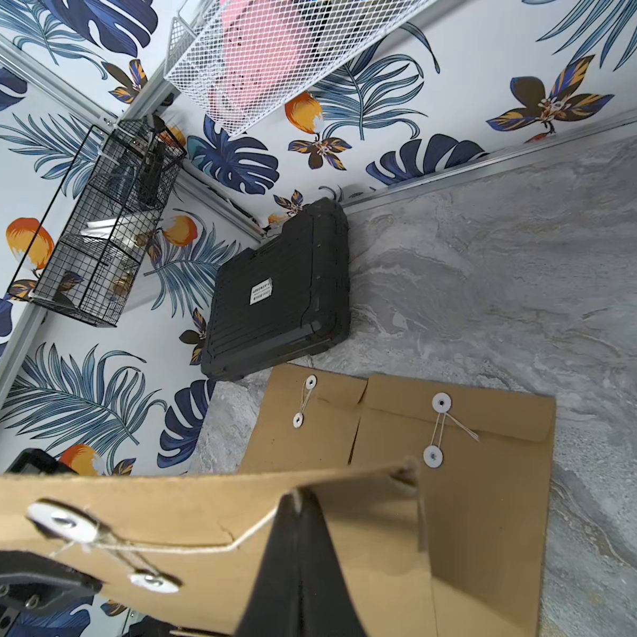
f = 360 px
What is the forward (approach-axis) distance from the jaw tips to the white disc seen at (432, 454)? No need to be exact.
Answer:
27 cm.
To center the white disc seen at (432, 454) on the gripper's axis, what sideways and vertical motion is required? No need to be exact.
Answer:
Right 16 cm; down 26 cm.
